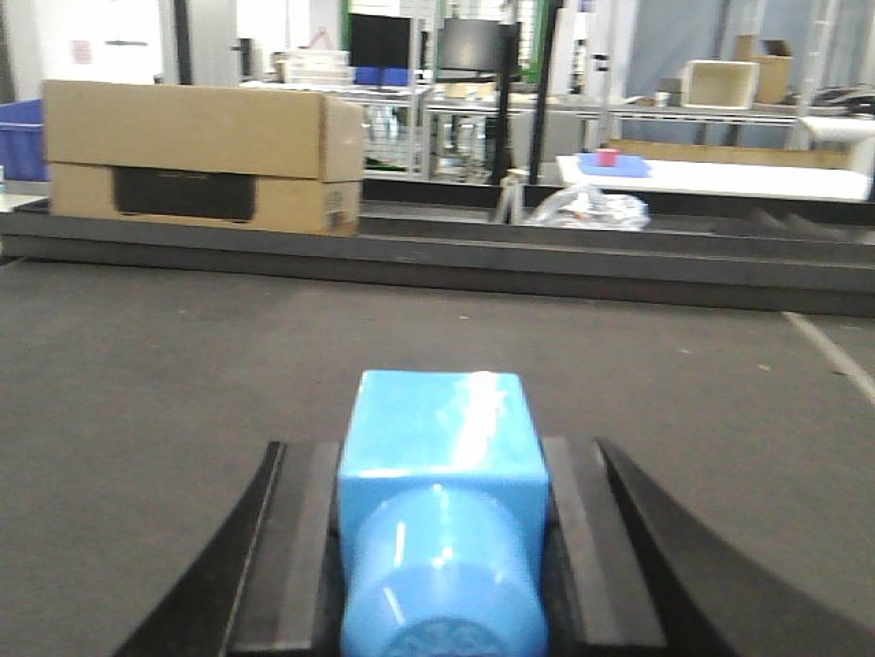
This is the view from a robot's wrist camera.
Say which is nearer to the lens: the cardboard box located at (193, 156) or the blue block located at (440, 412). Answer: blue block
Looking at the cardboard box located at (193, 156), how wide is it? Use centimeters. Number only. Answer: 21.7
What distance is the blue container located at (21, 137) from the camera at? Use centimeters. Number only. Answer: 168.7
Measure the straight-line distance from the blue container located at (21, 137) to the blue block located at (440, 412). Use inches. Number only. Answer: 75.9
